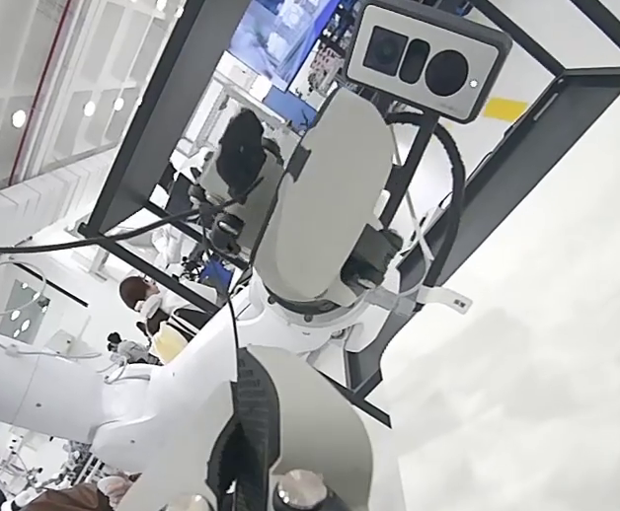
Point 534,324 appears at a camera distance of 0.385m.
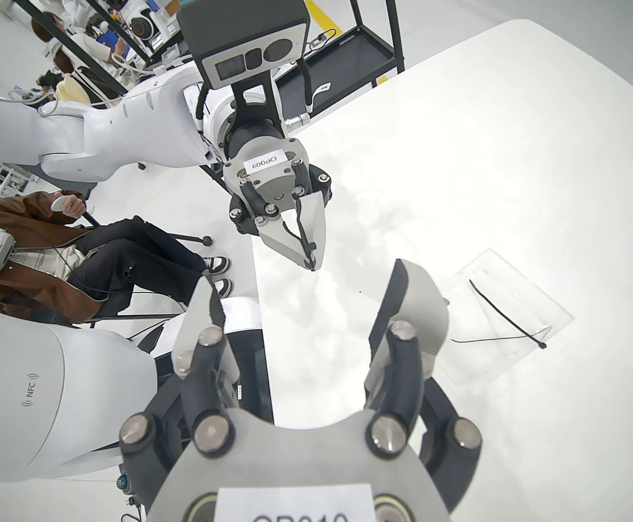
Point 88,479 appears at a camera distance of 1.111m.
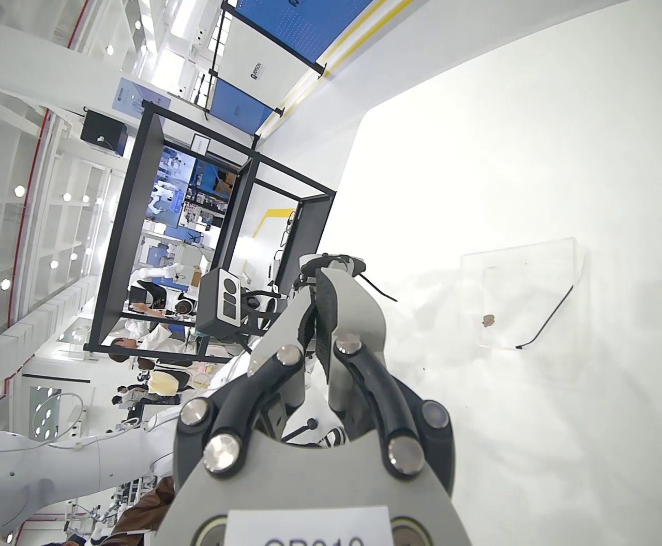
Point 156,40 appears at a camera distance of 3.816m.
